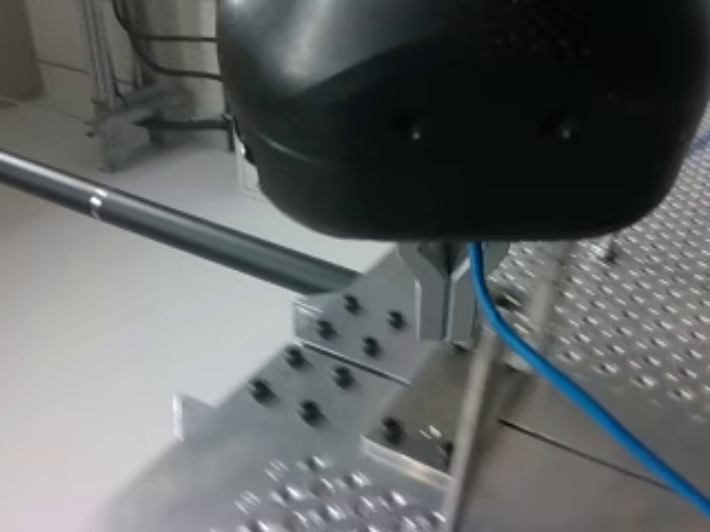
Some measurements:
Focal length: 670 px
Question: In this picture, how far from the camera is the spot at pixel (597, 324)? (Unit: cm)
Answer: Close to 40.3 cm.

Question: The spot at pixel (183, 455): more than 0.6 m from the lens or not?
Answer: No.

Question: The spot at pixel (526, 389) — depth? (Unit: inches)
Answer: It's about 13.8 in away.

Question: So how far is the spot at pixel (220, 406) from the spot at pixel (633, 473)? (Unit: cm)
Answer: Roughly 19.7 cm.

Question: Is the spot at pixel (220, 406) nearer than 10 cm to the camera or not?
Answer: No.

